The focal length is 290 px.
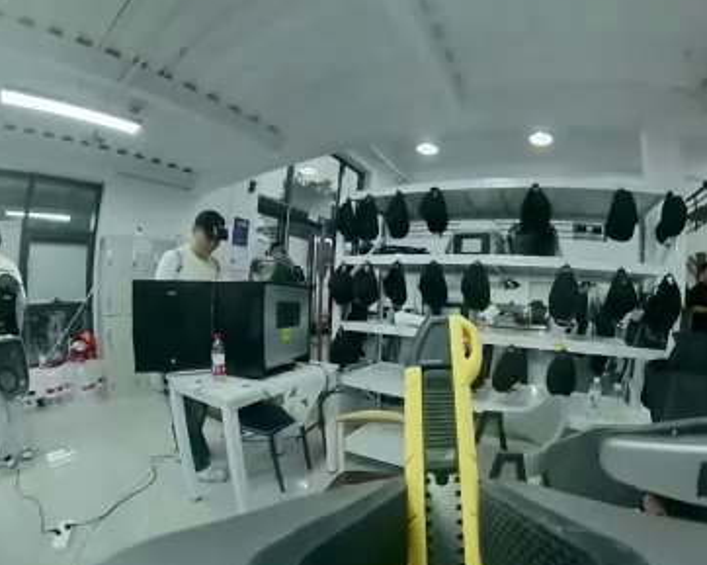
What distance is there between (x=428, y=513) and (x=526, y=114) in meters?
2.67

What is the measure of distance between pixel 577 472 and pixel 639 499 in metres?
0.33

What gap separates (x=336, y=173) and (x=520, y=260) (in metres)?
6.68

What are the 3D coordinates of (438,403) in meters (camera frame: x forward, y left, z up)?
(0.104, -0.032, -0.047)

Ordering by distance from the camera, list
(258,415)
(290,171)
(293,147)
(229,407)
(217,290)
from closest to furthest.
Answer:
(229,407) < (217,290) < (258,415) < (293,147) < (290,171)

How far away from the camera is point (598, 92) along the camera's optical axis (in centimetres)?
155.4

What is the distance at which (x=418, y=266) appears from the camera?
171.2cm

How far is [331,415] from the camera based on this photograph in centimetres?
178.2

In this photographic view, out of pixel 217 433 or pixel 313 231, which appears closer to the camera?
pixel 217 433

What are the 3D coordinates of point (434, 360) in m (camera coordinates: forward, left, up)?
(0.114, -0.032, -0.032)

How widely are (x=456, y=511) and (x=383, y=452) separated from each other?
193.5cm

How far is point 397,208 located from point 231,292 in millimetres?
980

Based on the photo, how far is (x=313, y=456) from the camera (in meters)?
1.98

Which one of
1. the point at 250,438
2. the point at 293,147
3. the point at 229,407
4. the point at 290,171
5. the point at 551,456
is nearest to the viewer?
the point at 551,456

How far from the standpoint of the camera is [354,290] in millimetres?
1777

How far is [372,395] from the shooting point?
2341 mm

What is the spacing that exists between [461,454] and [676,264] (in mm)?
1698

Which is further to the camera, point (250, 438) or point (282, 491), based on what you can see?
point (250, 438)

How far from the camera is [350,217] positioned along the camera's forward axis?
1.85 metres

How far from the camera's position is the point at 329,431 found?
179.7 centimetres

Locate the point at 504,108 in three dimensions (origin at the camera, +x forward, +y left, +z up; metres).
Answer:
(2.020, -1.089, 1.428)

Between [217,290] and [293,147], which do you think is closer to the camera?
[217,290]

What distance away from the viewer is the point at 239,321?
4.796ft
